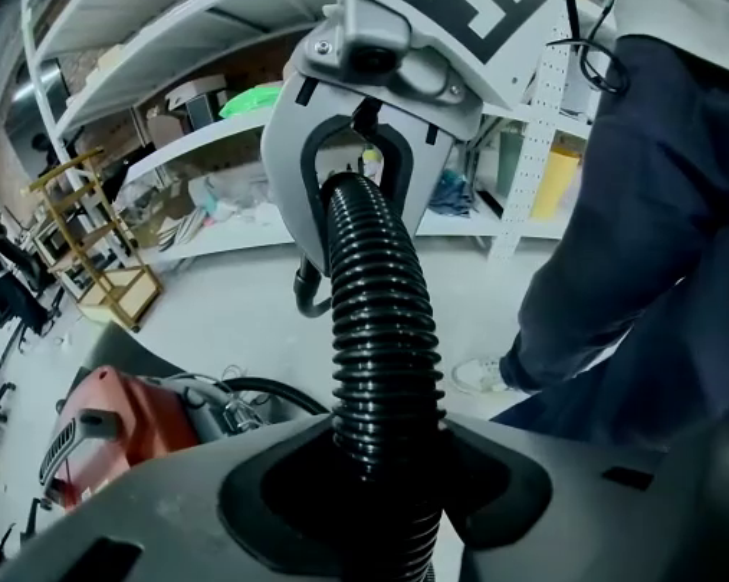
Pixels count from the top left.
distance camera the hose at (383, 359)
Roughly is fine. 8 cm
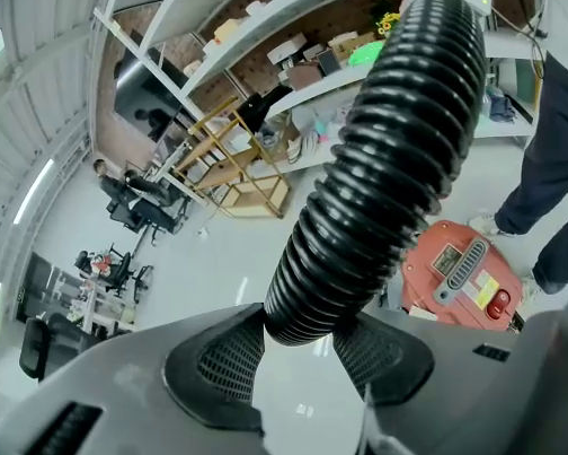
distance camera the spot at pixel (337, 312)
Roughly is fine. 8 cm
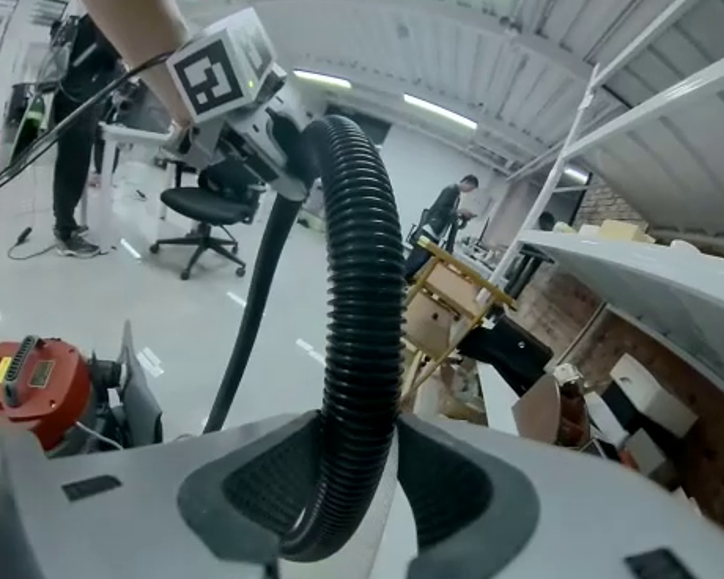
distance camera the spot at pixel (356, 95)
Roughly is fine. 401 cm
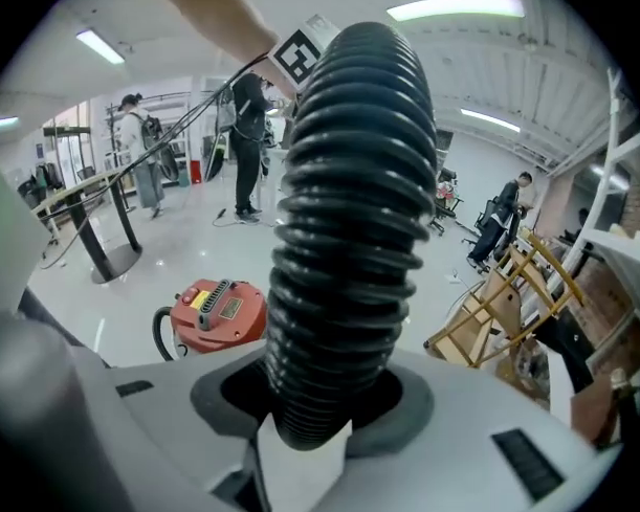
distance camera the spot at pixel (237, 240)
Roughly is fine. 132 cm
